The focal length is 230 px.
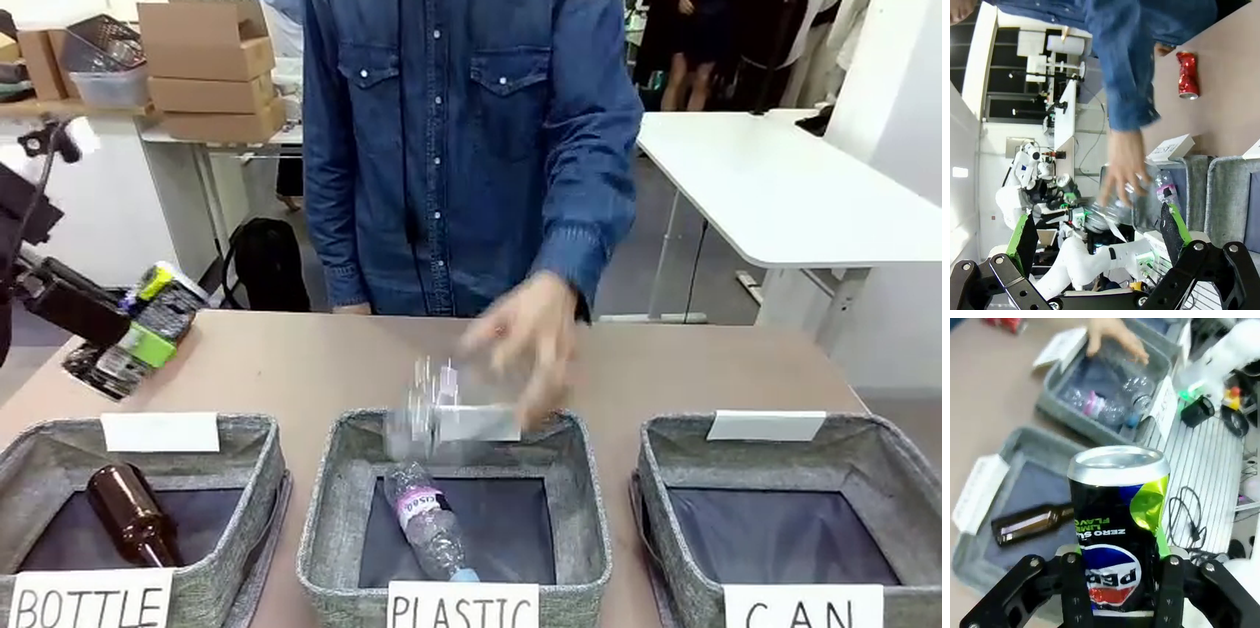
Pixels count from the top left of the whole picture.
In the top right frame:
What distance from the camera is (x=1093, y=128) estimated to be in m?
2.46

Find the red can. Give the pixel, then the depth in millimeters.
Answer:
(1186, 73), 573 millimeters

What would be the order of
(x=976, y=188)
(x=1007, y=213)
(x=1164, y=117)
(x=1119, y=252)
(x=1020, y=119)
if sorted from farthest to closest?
(x=1020, y=119), (x=976, y=188), (x=1119, y=252), (x=1007, y=213), (x=1164, y=117)

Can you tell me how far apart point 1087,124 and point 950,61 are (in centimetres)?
505.2

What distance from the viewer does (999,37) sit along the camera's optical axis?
229.25 inches

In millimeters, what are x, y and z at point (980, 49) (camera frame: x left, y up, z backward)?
(3379, 2954, -5403)

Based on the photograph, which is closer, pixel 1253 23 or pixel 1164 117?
pixel 1253 23

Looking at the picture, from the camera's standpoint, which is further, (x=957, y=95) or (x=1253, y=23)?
(x=957, y=95)

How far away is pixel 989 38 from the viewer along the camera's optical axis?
5.50m

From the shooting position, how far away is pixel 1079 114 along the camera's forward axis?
90.90 inches

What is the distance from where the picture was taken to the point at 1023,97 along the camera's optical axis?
5849 mm

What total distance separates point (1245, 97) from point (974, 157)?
18.624 ft

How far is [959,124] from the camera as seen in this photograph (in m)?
3.77

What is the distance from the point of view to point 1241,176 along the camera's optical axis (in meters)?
0.42

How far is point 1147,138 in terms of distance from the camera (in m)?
0.84

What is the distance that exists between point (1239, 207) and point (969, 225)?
16.281ft

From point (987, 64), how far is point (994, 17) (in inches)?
61.47

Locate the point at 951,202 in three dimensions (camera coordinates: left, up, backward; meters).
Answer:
(2.483, -0.781, -3.199)
